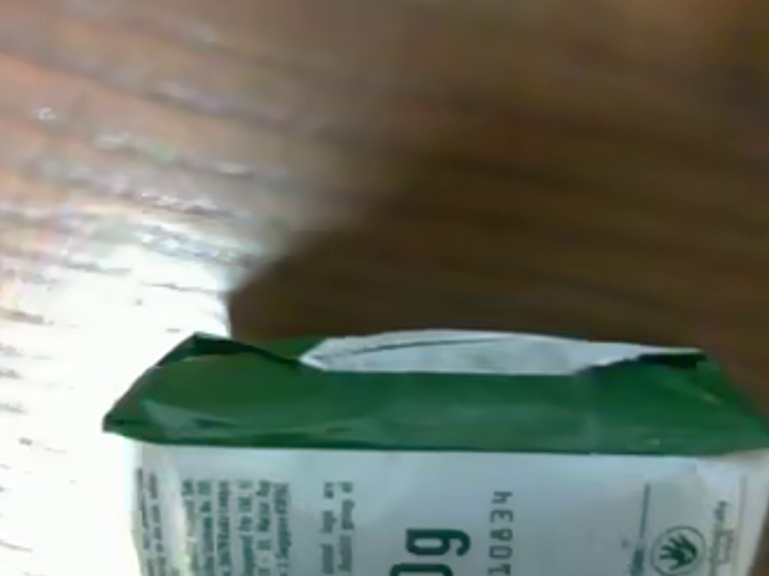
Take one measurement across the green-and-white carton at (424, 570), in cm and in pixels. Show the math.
Actual span ≈ 5.2 cm
Edges: (143, 570), (749, 570)
Span in the image = 749 - 143 = 606 px
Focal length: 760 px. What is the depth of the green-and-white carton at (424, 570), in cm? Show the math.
Distance = focal length · actual span / span in the image = 760 · 5.2 / 606 = 6.5 cm
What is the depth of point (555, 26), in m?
0.074
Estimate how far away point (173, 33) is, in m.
0.075
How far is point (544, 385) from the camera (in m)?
0.068
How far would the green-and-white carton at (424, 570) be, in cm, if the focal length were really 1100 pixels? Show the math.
Distance = focal length · actual span / span in the image = 1100 · 5.2 / 606 = 9.4 cm
